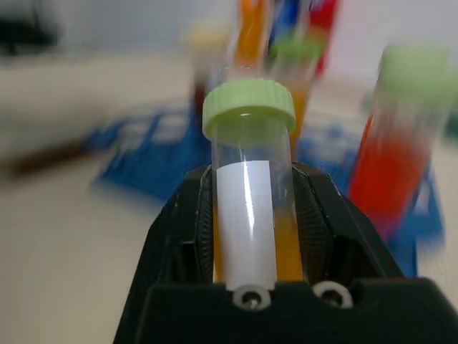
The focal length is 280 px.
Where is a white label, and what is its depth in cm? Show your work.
Location: (245, 211)
Endpoints: (219, 227), (273, 224)
Size in the image = sqrt((273 - 219)**2 + (227 - 224)**2) = 54 px
Real size ~ 1.6 cm
Distance = focal length * real size / size in the image = 280 * 1.6 / 54 = 8.3 cm
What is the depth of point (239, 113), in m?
0.09
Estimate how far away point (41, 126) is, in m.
0.34
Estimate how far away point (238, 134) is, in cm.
8.8
